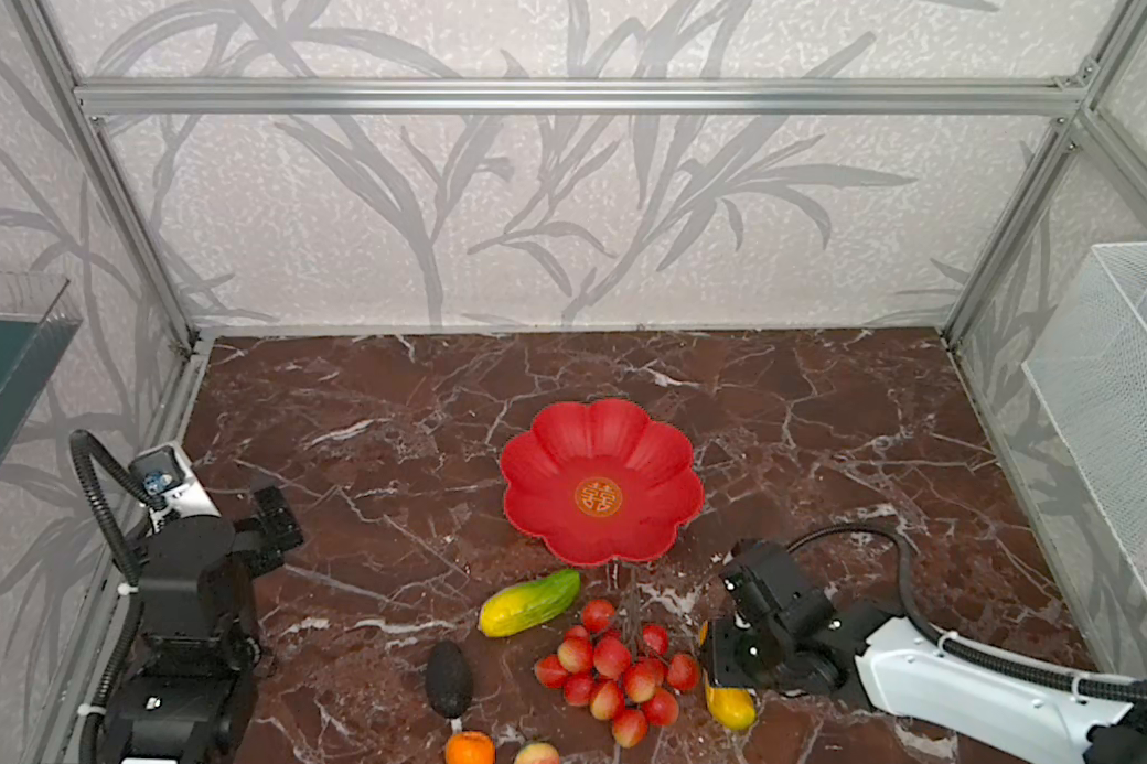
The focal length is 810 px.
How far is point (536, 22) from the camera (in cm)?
92.1
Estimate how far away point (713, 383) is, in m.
1.174
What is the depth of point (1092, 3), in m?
0.908
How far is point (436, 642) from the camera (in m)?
0.920
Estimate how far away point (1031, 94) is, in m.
0.960
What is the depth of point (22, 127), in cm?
90.1
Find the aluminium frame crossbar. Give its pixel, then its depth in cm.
(987, 96), 97.0 cm
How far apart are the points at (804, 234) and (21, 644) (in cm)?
111.0
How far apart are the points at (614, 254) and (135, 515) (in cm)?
74.7
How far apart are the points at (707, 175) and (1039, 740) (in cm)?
77.9
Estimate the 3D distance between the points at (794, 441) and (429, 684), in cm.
58.9
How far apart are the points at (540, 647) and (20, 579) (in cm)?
58.5
